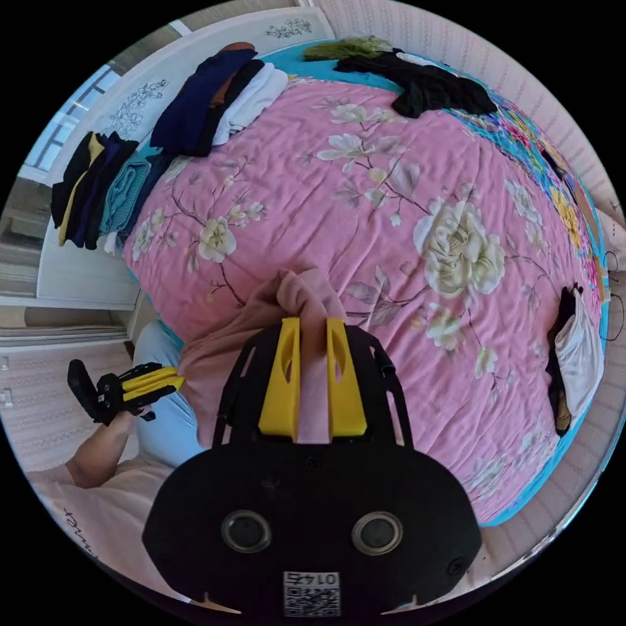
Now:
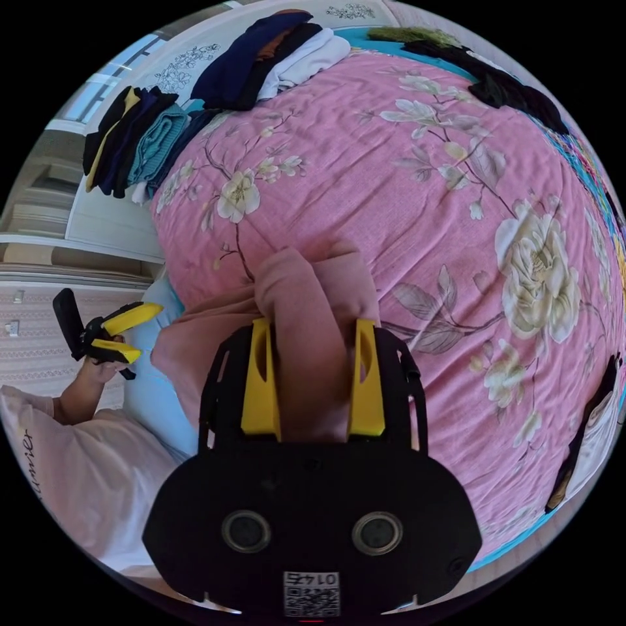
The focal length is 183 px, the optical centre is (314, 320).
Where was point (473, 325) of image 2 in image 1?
[406, 298]
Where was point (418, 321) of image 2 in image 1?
[368, 306]
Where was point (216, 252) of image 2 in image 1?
[207, 288]
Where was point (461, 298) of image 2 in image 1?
[393, 284]
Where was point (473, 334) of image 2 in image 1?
[408, 305]
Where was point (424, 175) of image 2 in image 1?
[355, 202]
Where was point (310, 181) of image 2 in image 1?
[273, 223]
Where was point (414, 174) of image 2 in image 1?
[347, 203]
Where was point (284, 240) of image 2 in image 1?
[262, 271]
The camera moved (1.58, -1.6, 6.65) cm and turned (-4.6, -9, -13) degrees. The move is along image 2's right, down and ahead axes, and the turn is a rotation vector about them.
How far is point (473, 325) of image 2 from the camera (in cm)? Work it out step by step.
Same point in image 1: (406, 298)
Lens distortion: too large to triangulate
Estimated depth ~ 11.9 cm
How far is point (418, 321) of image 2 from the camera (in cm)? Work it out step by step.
Same point in image 1: (368, 306)
Lens distortion: too large to triangulate
Estimated depth ~ 13.7 cm
